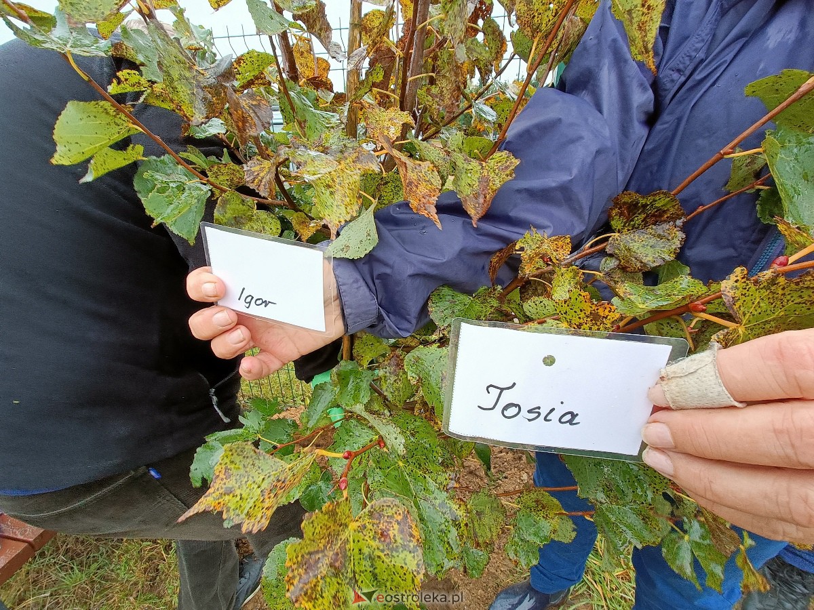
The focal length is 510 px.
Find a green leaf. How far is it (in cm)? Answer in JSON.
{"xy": [249, 486], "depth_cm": 21.8}
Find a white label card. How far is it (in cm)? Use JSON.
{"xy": [552, 389], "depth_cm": 24.4}
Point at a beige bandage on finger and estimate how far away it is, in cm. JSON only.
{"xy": [696, 382], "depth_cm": 20.7}
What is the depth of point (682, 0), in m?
0.30
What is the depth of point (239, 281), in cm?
30.1
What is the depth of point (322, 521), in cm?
21.3
